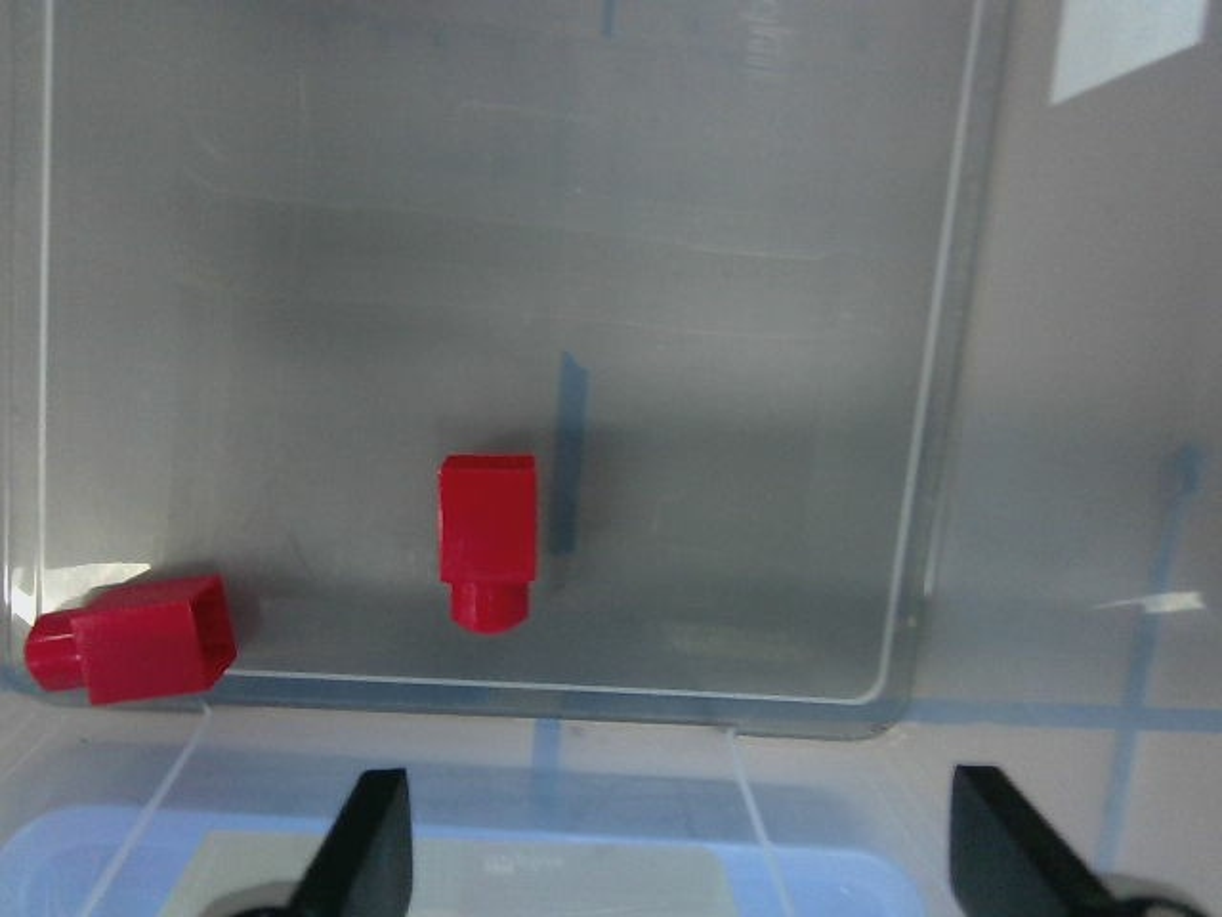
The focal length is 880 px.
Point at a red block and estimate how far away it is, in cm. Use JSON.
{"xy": [146, 640], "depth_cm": 28.0}
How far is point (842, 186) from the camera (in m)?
0.315
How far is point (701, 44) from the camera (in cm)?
30.3
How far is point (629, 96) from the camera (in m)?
0.304
